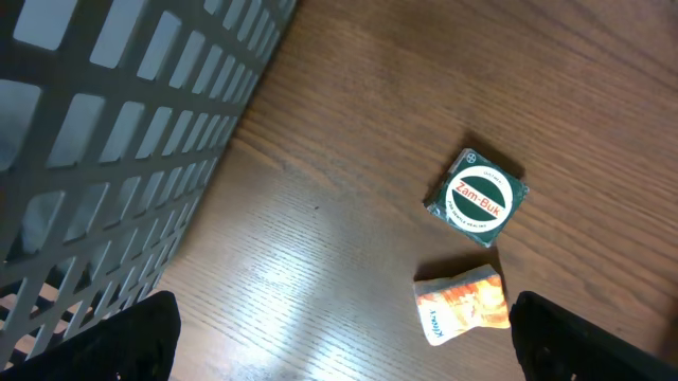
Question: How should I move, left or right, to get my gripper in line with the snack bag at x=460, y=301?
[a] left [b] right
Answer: [b]

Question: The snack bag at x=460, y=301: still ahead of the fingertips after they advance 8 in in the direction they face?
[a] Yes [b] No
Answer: [b]

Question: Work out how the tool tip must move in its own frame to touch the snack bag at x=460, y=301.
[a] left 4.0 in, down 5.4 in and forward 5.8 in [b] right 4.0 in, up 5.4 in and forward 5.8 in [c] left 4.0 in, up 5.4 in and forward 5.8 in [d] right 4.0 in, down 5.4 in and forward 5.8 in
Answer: [d]

